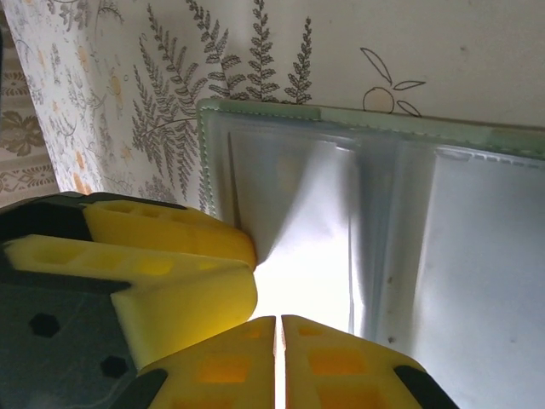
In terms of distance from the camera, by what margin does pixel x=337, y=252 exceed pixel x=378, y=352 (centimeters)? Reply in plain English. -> Roughly 3.3 centimetres.
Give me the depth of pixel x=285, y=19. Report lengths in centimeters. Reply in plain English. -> Pixel x=285, y=19 sits about 9.5 centimetres away.
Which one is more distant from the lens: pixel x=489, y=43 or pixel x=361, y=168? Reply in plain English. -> That's pixel x=361, y=168.
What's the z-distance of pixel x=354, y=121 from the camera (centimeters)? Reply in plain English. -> It's roughly 8.7 centimetres from the lens.
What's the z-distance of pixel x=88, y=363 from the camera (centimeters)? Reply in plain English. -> Roughly 7.3 centimetres from the viewpoint.
